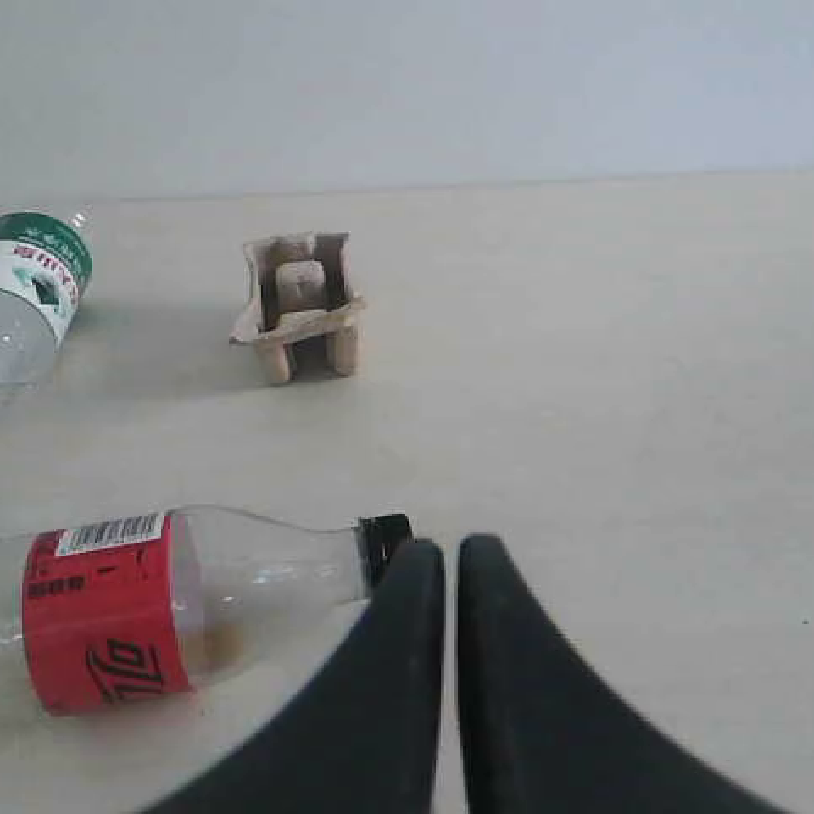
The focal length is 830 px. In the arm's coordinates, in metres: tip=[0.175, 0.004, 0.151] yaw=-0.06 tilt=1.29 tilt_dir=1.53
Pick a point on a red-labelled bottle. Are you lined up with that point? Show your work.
Red-labelled bottle: at (138, 602)
Going straight down, the gripper lands: below the image
Offset right in the image ≈ -0.106 m
Offset up in the image ≈ 0.096 m
Image right, in the arm's axes = (cos(yaw), sin(yaw)) = (cos(-0.06), sin(-0.06)) = (0.998, -0.060)
Image up, in the arm's axes = (-sin(yaw), cos(yaw)) = (0.060, 0.998)
Move = offset right × image right + offset up × image up = -0.106 × (0.998, -0.060) + 0.096 × (0.060, 0.998) = (-0.100, 0.102) m
Goal = tip + move = (0.175, 0.004) + (-0.100, 0.102) = (0.075, 0.106) m
Distance to move = √((-0.100)² + 0.102²) = 0.143 m
Lined up (within 0.02 m)? 0.143 ≥ 0.02, so no
